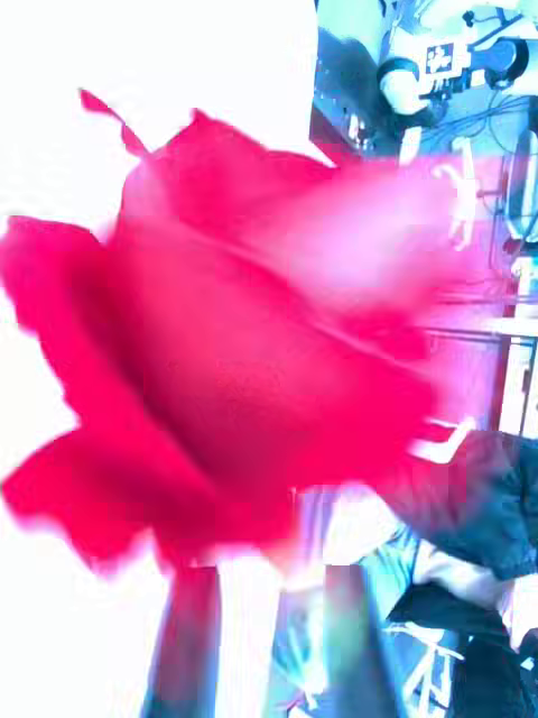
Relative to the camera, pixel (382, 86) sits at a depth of 154 cm.
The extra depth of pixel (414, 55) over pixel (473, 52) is 24 cm.
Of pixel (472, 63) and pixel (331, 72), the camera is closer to pixel (472, 63).
